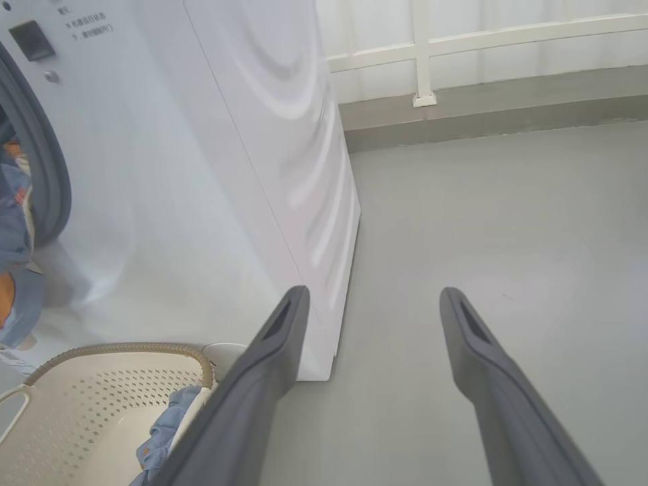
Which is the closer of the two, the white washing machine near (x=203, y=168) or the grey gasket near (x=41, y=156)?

white washing machine

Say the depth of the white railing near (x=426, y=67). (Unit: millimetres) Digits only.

1005

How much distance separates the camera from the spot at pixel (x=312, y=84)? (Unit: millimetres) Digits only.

486

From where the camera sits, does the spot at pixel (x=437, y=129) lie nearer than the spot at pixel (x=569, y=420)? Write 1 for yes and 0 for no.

0

